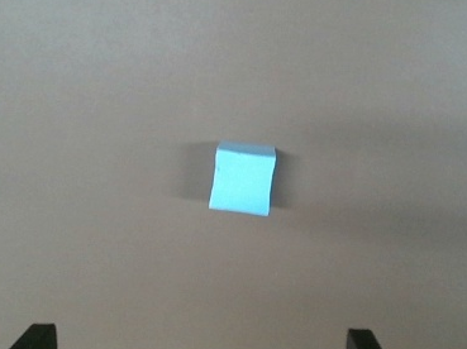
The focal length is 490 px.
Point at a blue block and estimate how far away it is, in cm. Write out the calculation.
Pixel: (244, 166)
Edge pixels: (214, 174), (271, 181)
Size in the image = √((271 - 214)² + (181 - 174)²) = 57 px
Real size ≈ 5.6 cm
Depth = focal length · real size / size in the image = 490 · 5.6 / 57 = 48.1 cm
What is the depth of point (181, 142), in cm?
53.8
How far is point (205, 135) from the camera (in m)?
0.536
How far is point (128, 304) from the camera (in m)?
0.578
